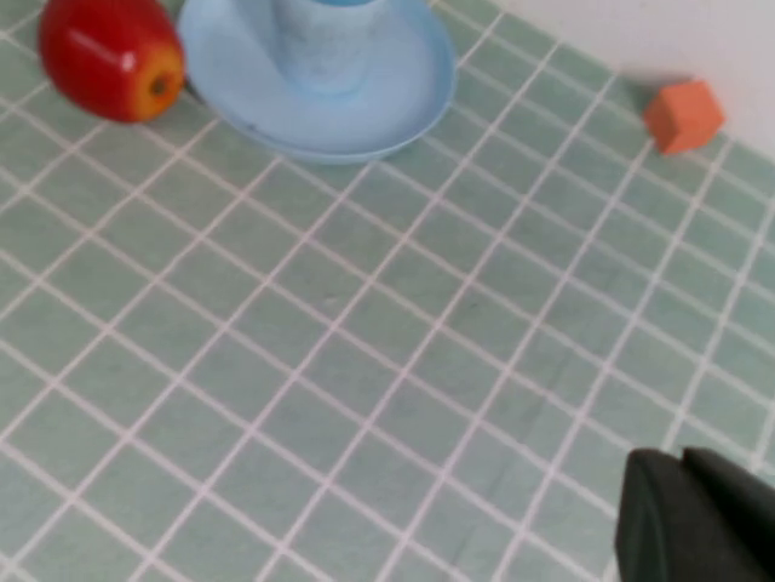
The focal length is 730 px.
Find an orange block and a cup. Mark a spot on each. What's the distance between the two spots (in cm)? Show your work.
Orange block: pixel (684, 115), depth ~ 51.6 cm
Cup: pixel (323, 35), depth ~ 46.0 cm
Offset in the image plane ~ 25.1 cm
Depth offset = 51.6 - 46.0 = 5.6 cm
Straight-line distance = sqrt(offset in the image plane**2 + depth offset**2) = sqrt(25.1**2 + 5.6**2) = 25.7 cm
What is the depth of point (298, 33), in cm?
46.3
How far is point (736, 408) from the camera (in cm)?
44.7
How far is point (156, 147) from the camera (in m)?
0.458
